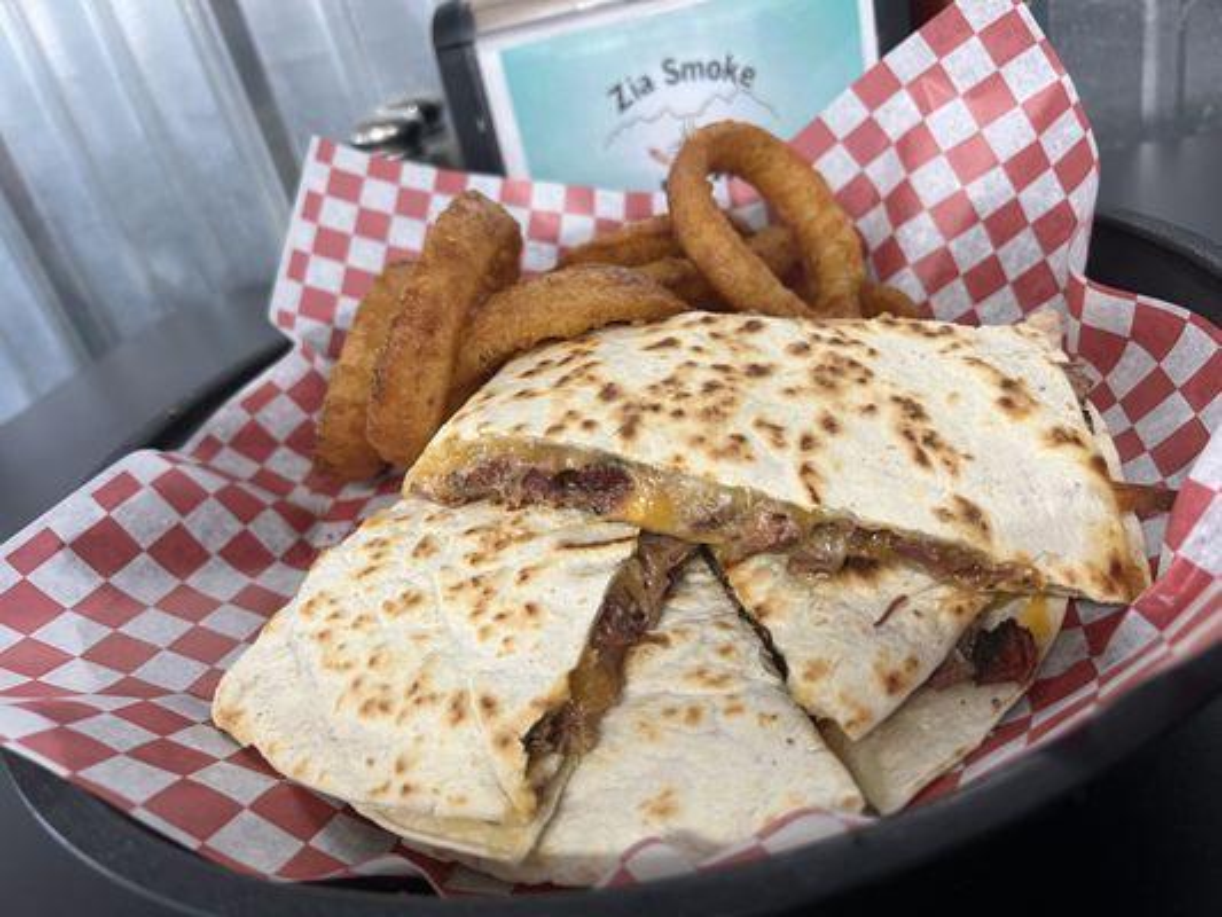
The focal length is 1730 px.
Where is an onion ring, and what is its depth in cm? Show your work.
Pixel: (439, 322)
Edge pixels: (384, 457), (489, 200)
Size in the image = √((489 - 384)² + (457 - 200)²) = 278 px
Real size ≈ 7.1 cm
Distance from the camera = focal length × real size / size in the image = 1730 × 7.1 / 278 = 44.2 cm
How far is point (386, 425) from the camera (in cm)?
43.9
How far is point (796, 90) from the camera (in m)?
0.558
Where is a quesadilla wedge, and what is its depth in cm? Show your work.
Pixel: (812, 443)
Edge pixels: (455, 416), (1108, 477)
Size in the image = √((1108 - 455)² + (477 - 416)²) = 656 px
Real size ≈ 14.5 cm
Distance from the camera = focal length × real size / size in the image = 1730 × 14.5 / 656 = 38.2 cm
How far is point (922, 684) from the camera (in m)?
0.360
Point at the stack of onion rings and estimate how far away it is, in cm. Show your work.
Pixel: (588, 292)
Edge pixels: (331, 379), (840, 209)
Size in the image = √((840 - 331)² + (379 - 209)²) = 537 px
Real size ≈ 14.1 cm
Distance from the camera = focal length × real size / size in the image = 1730 × 14.1 / 537 = 45.4 cm
